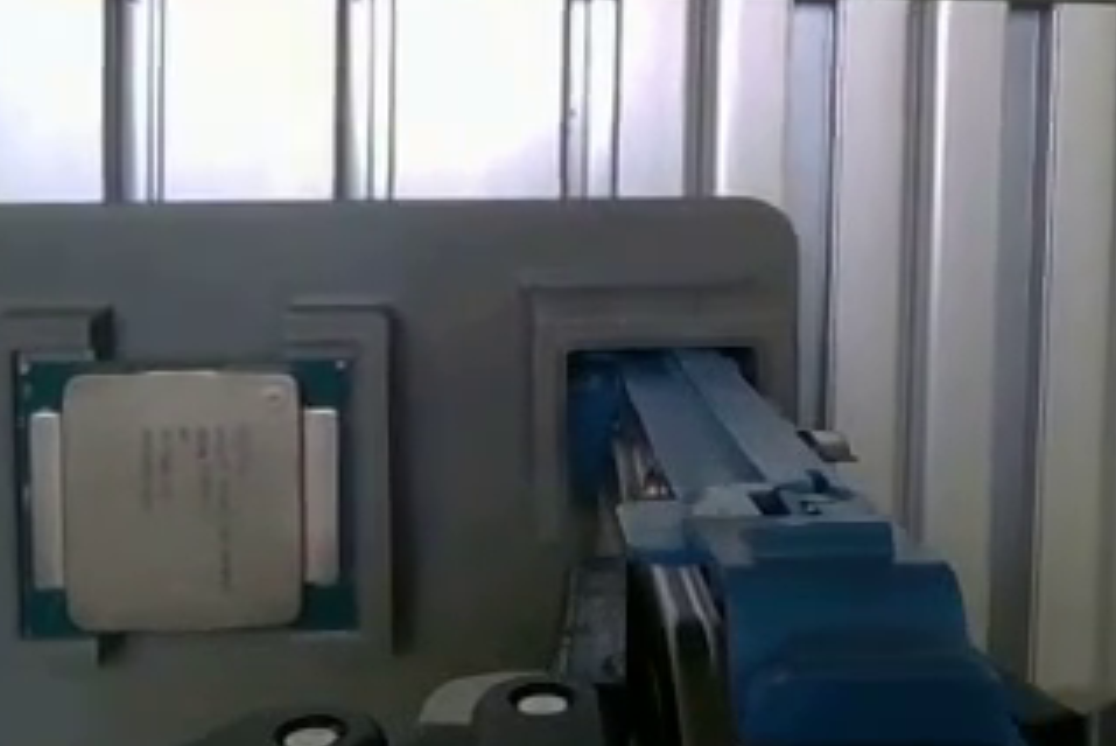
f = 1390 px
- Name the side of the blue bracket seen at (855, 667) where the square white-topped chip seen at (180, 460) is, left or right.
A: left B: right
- A
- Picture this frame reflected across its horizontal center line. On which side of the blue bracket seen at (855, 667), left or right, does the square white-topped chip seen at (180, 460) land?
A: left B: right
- A
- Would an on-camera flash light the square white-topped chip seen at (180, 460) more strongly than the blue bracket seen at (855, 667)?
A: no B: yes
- A
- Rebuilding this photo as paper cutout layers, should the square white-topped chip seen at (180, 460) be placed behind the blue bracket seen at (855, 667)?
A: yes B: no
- A
